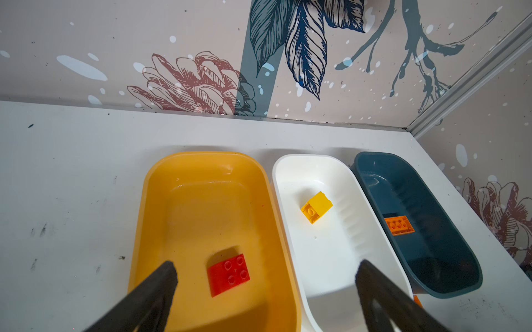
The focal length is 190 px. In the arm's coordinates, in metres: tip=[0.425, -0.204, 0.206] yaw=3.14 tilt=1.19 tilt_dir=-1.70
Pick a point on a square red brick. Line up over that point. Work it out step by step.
Square red brick: at (229, 274)
Spot straight below the gripper: (221, 304)
Error right in the image ~ 0.002 m
Error up in the image ~ 0.027 m
Image right, in the arm's axes = (cos(yaw), sin(yaw)) = (cos(3.14), sin(3.14)) = (-1.000, 0.002)
Image up, in the arm's axes = (-sin(yaw), cos(yaw)) = (-0.002, -1.000)
Move = error right * image right + error up * image up = 0.002 * (-1.000, 0.002) + 0.027 * (-0.002, -1.000) = (-0.002, -0.027) m
Goal = tip + move = (0.425, -0.204) + (-0.002, -0.027) = (0.423, -0.231) m
Length of the move = sqrt((-0.002)**2 + (-0.027)**2) = 0.027 m
Lined up before moving (within 0.02 m)? 0.027 >= 0.02, so no
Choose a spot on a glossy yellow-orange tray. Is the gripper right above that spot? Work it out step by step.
Glossy yellow-orange tray: at (161, 201)
Spot straight below the gripper: (221, 304)
Error right in the image ~ -0.104 m
Error up in the image ~ 0.110 m
Image right, in the arm's axes = (cos(yaw), sin(yaw)) = (cos(3.14), sin(3.14)) = (-1.000, 0.002)
Image up, in the arm's axes = (-sin(yaw), cos(yaw)) = (-0.002, -1.000)
Move = error right * image right + error up * image up = -0.104 * (-1.000, 0.002) + 0.110 * (-0.002, -1.000) = (0.104, -0.110) m
Goal = tip + move = (0.425, -0.204) + (0.104, -0.110) = (0.529, -0.314) m
Length of the move = sqrt(0.104**2 + (-0.110)**2) = 0.151 m
Lined up (within 0.02 m)? 0.151 >= 0.02, so no
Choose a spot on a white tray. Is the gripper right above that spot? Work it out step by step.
White tray: at (331, 259)
Spot straight below the gripper: (221, 304)
Error right in the image ~ 0.168 m
Error up in the image ~ 0.059 m
Image right, in the arm's axes = (cos(yaw), sin(yaw)) = (cos(3.14), sin(3.14)) = (-1.000, 0.002)
Image up, in the arm's axes = (-sin(yaw), cos(yaw)) = (-0.002, -1.000)
Move = error right * image right + error up * image up = 0.168 * (-1.000, 0.002) + 0.059 * (-0.002, -1.000) = (-0.168, -0.059) m
Goal = tip + move = (0.425, -0.204) + (-0.168, -0.059) = (0.257, -0.263) m
Length of the move = sqrt((-0.168)**2 + (-0.059)**2) = 0.178 m
Lined up (within 0.02 m)? 0.178 >= 0.02, so no
